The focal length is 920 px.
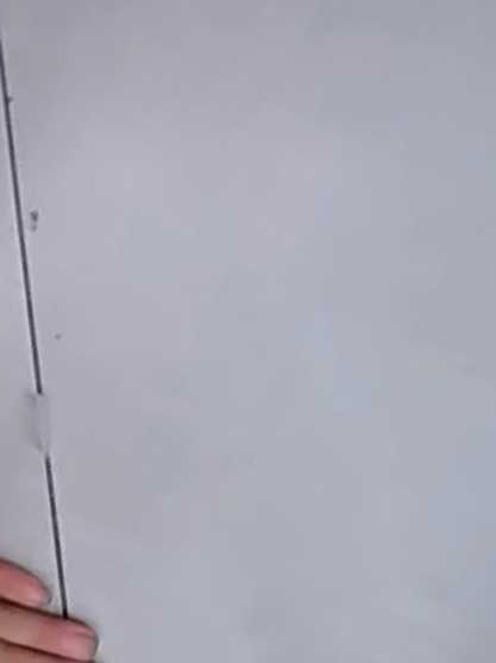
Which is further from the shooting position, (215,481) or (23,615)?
(215,481)

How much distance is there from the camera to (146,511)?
47.2 cm

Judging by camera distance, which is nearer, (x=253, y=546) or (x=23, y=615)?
(x=23, y=615)

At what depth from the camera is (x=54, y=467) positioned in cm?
47.3

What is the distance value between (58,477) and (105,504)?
28 millimetres

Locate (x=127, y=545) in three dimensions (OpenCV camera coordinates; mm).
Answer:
(-62, 110, 462)

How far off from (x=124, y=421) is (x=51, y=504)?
6.0 cm

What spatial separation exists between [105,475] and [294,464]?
102 millimetres

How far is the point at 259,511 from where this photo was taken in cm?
48.0

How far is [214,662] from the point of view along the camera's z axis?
0.443 m

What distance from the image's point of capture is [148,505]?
1.554 ft

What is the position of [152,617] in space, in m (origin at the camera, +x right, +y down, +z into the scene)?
(-0.047, 0.144, 0.448)

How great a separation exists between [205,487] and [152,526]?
0.036 meters

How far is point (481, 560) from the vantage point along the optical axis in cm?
47.8

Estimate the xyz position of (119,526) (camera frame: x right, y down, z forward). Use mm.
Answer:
(-66, 101, 466)

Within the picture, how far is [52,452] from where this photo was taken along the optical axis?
18.71 inches

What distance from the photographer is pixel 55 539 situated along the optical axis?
457 millimetres

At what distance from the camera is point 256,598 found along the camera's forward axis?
459 millimetres

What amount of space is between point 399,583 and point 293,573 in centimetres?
5.4

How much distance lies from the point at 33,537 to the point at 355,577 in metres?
0.166
